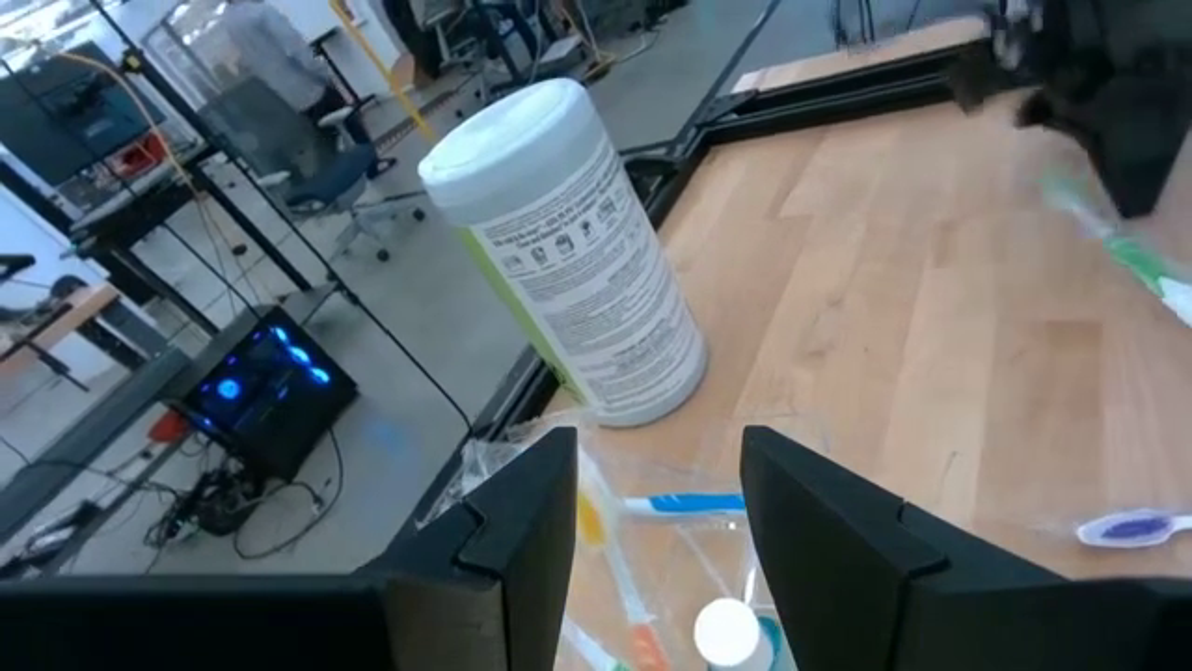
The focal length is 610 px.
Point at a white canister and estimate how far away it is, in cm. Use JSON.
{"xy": [524, 174], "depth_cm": 30.6}
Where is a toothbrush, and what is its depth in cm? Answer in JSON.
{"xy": [1131, 254], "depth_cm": 34.7}
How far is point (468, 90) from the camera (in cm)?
504.9
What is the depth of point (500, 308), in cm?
248.5
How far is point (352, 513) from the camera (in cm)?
191.4
